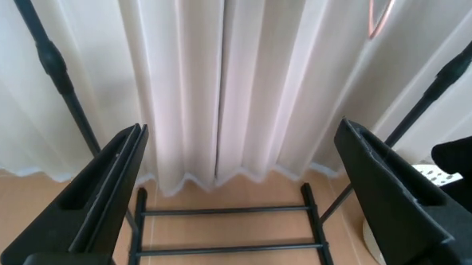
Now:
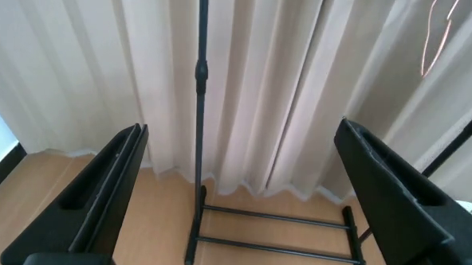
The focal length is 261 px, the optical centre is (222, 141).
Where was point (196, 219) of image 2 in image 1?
[136, 231]
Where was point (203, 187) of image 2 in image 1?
[142, 191]
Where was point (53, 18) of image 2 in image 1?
out of view
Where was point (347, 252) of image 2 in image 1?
[309, 236]
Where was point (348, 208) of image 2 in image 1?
[307, 185]
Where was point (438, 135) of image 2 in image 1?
[393, 96]
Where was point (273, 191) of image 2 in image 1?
[224, 179]
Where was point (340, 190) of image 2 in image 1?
[297, 166]
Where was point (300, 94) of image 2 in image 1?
[225, 68]
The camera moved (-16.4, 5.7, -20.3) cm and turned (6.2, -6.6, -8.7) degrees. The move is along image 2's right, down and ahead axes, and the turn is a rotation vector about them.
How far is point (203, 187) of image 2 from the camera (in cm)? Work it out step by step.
In image 1: (142, 191)
Lens distortion: small
With the camera's turn undone = (142, 191) rotated by (-6.2, 6.6, 8.7) degrees = (164, 208)
Shift in x = 164 - 203 = -39 px
Pixels from centre = 164 - 222 = -58 px
Depth = (focal length * move right - pixels from centre * move ahead) / shift = (261 * (-16.4) - (-58) * (-20.3)) / (-39) = (-4280.4 - 1177.4) / (-39) = -5457.8 / (-39) = 139.9 cm
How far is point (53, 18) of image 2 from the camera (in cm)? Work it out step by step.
In image 1: out of view, so can't triangulate
Depth: about 92.2 cm
